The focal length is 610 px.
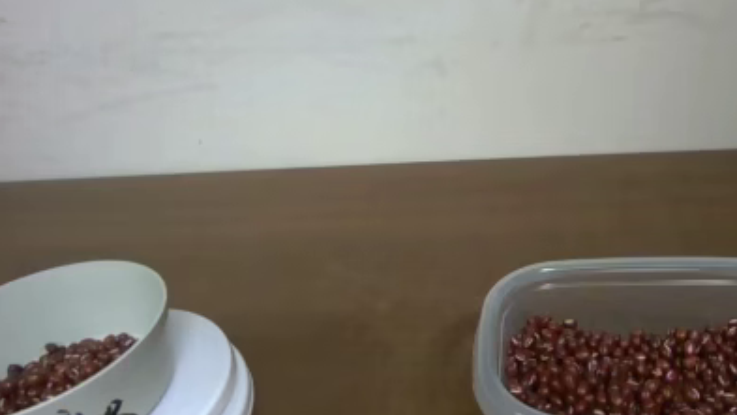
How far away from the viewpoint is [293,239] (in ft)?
1.733

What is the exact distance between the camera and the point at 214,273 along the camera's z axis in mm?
500

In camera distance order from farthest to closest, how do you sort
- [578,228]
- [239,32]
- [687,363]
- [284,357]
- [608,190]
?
[239,32] → [608,190] → [578,228] → [284,357] → [687,363]

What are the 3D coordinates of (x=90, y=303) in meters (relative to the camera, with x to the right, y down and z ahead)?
(-0.153, 0.054, 0.361)

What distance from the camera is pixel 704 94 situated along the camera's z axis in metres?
0.540

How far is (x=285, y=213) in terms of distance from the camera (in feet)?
1.889

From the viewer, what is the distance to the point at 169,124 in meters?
0.682

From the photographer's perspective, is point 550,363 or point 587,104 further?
point 587,104

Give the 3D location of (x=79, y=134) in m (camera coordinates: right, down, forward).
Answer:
(-0.309, -0.079, 0.711)

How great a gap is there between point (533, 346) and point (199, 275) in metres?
0.303

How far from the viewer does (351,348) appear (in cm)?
38.7

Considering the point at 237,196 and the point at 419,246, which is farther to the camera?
the point at 237,196

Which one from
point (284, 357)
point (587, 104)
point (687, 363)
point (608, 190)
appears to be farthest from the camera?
point (587, 104)

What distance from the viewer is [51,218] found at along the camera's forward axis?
2.123ft

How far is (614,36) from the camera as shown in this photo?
536mm

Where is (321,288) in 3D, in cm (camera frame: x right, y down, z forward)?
(-3.3, 5.9, 45.5)

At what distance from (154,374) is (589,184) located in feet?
1.289

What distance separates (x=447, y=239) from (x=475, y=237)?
23 millimetres

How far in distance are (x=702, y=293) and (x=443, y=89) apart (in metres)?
0.363

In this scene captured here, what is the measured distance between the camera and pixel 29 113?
2.336ft

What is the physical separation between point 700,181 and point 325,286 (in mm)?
340

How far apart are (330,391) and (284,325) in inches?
3.09

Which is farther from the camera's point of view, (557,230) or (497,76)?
(497,76)
